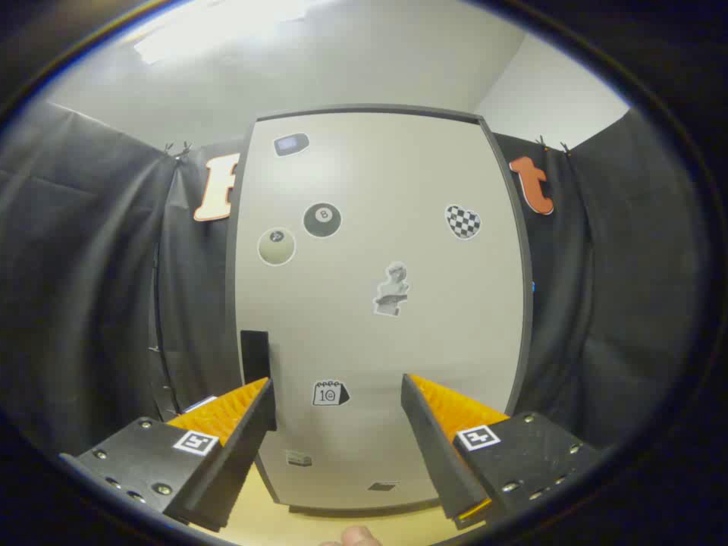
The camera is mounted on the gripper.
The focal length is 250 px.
What's the z-distance of the point at (155, 406) from the camera? Answer in a sentence.
=> That's 56.6 cm.
Work out how far the point at (487, 341) is from the camera's viewpoint. Tell me briefly.
=> 22.7 cm.
How long would a straight line from the point at (155, 406) to the point at (421, 358) be? Tell me briefly.
=> Around 106.0 cm.
Which lies at the greater depth: the tall pale cabinet at pixel (372, 303) or the point at (220, 265)? Answer in a sentence.
=> That would be the point at (220, 265).
Between the black handle at pixel (254, 356) and the tall pale cabinet at pixel (372, 303), how far is it? Tell me briefly.
=> About 12.7 cm apart.
Please tell me the depth of the point at (393, 376) as seen from the camera. Tell me briefly.
=> 22.0 cm.
Estimate, in the real 3D scene, the distance from the point at (487, 341) to the point at (220, 265). Tell me briefly.
=> Around 75.7 cm, point to point.
How far from the camera would you say the black handle at pixel (254, 356) is? Tell me briefly.
=> 20.7 cm or so.
